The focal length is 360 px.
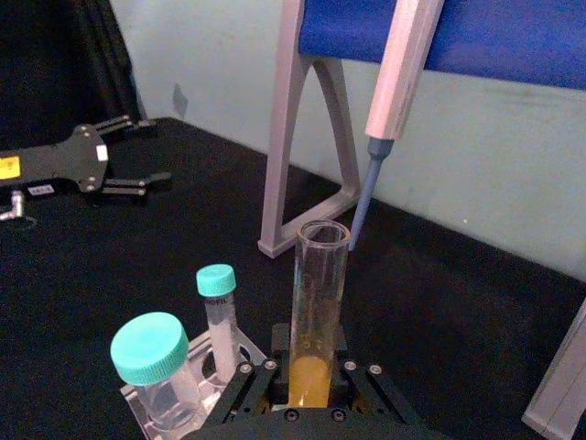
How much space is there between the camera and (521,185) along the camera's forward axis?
0.35 meters

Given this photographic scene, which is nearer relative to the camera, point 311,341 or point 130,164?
point 311,341

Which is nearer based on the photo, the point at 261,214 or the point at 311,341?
the point at 311,341

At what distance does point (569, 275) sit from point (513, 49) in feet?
0.86

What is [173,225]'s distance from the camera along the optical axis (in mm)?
464

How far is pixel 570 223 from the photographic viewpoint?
1.095ft

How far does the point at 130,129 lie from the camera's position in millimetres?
366

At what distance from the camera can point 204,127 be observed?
751mm

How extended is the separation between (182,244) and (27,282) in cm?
16.8

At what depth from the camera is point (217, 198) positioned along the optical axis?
20.23 inches

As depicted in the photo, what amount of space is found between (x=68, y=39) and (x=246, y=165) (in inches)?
23.12

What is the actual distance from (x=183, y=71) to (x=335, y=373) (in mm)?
713

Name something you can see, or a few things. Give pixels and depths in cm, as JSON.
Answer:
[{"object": "tube", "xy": [319, 294], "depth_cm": 11.7}]

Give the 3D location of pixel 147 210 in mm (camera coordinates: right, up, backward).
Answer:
(-198, 14, -497)

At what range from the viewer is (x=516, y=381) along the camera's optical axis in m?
0.27

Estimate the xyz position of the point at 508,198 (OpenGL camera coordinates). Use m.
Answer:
(0.222, 0.022, -0.365)

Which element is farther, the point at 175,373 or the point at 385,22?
the point at 385,22

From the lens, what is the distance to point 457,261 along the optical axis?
1.234 ft
